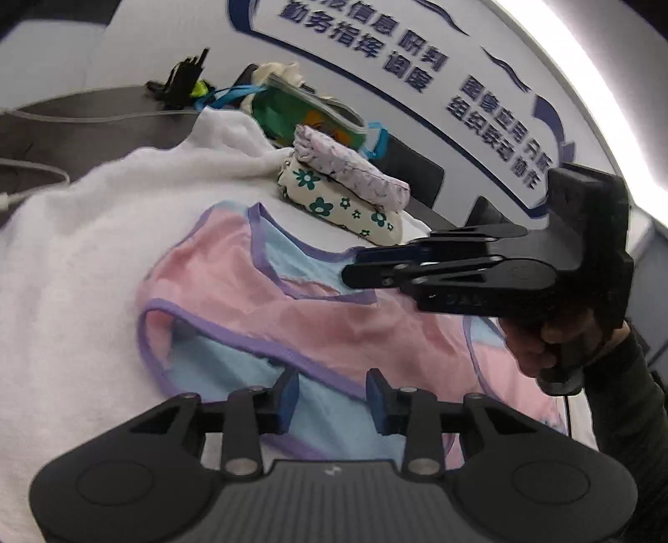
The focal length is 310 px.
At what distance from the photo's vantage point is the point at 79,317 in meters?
0.132

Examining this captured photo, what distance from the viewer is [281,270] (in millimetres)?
260

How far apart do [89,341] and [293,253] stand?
0.649 feet

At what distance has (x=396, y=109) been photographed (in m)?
2.219

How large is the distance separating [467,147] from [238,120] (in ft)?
8.817

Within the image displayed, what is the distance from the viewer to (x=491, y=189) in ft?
8.768

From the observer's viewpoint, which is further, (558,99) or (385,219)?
(558,99)

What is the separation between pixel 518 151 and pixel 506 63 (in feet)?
2.987

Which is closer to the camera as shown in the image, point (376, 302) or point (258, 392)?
point (258, 392)

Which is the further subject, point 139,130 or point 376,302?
point 139,130

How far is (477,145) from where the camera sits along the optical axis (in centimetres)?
241.6

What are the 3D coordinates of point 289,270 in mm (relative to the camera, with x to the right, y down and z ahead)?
(-38, -28, 267)

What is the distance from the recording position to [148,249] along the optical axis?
7.79 inches

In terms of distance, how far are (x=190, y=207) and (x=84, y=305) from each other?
0.523 ft

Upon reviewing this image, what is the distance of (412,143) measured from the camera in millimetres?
2400

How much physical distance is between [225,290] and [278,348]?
62 mm

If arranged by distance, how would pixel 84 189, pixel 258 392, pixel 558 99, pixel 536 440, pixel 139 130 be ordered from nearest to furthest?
pixel 536 440 → pixel 258 392 → pixel 84 189 → pixel 139 130 → pixel 558 99

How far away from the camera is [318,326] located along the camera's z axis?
218 mm

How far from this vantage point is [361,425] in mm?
179

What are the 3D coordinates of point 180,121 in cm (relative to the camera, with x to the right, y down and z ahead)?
(-29.8, -34.9, 47.5)

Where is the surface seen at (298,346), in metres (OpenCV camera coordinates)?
(-0.023, 0.028, 0.199)

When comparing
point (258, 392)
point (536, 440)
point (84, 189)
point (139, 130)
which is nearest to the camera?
point (536, 440)

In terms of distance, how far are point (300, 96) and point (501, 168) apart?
273.4 cm
